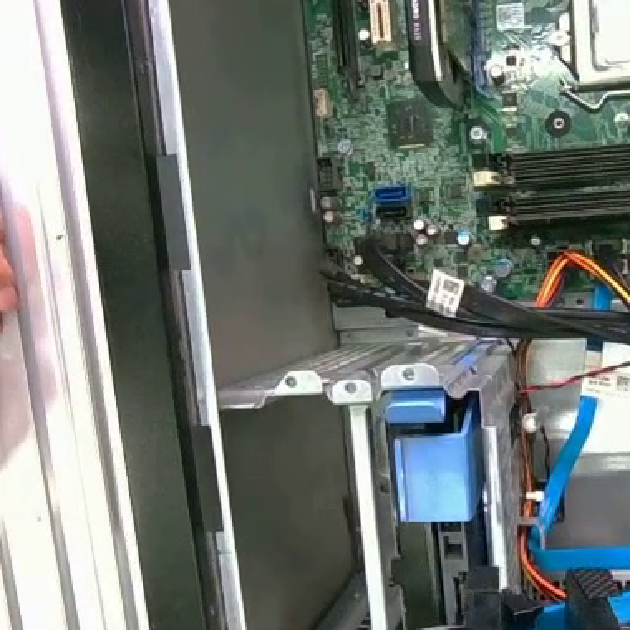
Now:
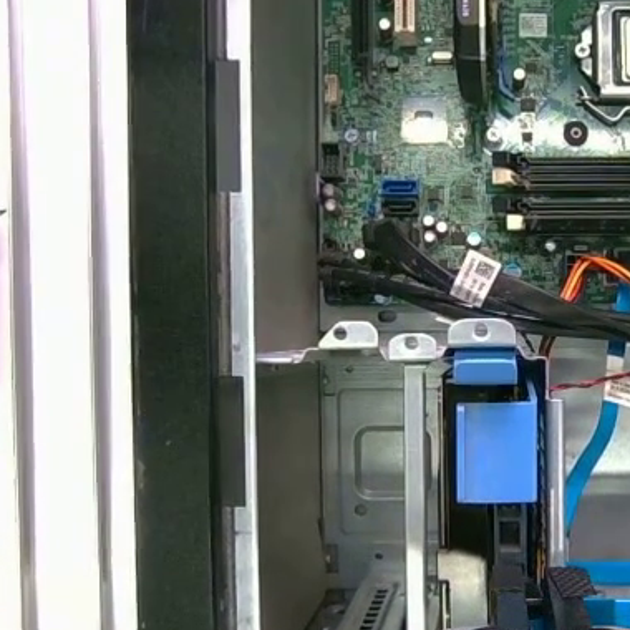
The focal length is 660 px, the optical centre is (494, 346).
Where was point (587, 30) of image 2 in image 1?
[564, 16]
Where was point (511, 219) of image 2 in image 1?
[493, 220]
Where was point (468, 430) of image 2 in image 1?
[405, 460]
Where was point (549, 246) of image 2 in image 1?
[534, 241]
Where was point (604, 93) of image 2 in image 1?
[583, 81]
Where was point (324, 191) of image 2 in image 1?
[321, 204]
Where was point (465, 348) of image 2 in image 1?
[397, 390]
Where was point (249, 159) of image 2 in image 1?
[195, 240]
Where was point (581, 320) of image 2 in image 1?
[551, 325]
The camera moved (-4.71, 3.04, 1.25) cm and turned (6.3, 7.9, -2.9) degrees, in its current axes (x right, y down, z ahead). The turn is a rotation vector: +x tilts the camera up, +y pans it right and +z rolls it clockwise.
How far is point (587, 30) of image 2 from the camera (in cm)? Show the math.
Same point in image 1: (564, 16)
Lens distortion: small
Corrected for the turn = (564, 16) rotated by (-6.3, -7.9, 2.9) degrees = (486, 106)
Shift in x = 486 − 587 = -101 px
Pixels from centre = 486 − 494 = -8 px
Depth = (focal length × move right − pixels from centre × move ahead) ÷ shift = (660 × (-4.71) − (-8) × 1.25) ÷ (-101) = (-3108.6 − (-10)) ÷ (-101) = -3098.6 ÷ (-101) = 30.7 cm
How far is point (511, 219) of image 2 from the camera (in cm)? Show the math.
Same point in image 1: (493, 220)
Lens distortion: small
Corrected for the turn = (493, 220) rotated by (-6.3, -7.9, 2.9) degrees = (407, 291)
Shift in x = 407 − 511 = -104 px
Pixels from centre = 407 − 494 = -87 px
Depth = (focal length × move right − pixels from centre × move ahead) ÷ shift = (660 × (-4.71) − (-87) × 1.25) ÷ (-104) = (-3108.6 − (-108.75)) ÷ (-104) = -2999.85 ÷ (-104) = 28.8 cm
